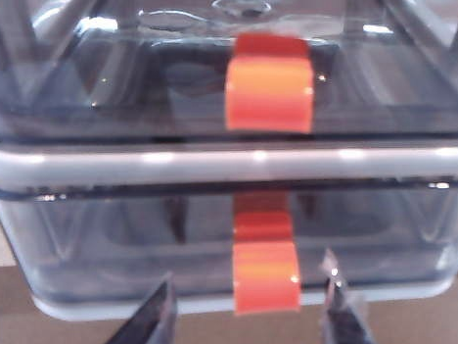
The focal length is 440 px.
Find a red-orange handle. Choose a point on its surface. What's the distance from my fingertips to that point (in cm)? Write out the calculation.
Where the fingertips would meet: pixel (249, 297), depth ≈ 9.5 cm
Red-orange handle: pixel (264, 275), depth ≈ 11.2 cm
Ahead = object depth - fingertip depth = 11.2 - 9.5 = 1.7 cm
Right of the fingertips ≈ 0.2 cm
Down from the fingertips ≈ 0.2 cm
Straight-line distance = √(ahead² + right² + down²) = √(1.7² + 0.2² + 0.2²) = 1.7 cm
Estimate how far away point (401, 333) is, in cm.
18.5
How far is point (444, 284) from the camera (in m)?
0.145
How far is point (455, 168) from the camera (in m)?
0.118
